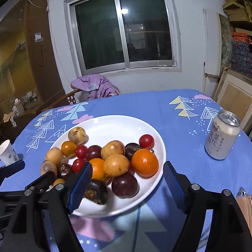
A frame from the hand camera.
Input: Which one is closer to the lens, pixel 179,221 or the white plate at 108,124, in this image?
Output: pixel 179,221
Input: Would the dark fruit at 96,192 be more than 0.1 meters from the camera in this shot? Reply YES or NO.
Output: YES
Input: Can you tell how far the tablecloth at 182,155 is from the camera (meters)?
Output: 0.225 meters
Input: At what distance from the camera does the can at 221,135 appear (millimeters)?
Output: 164 millimeters
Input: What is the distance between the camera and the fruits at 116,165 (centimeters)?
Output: 15.4 centimeters
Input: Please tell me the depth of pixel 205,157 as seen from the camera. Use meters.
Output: 0.206 meters
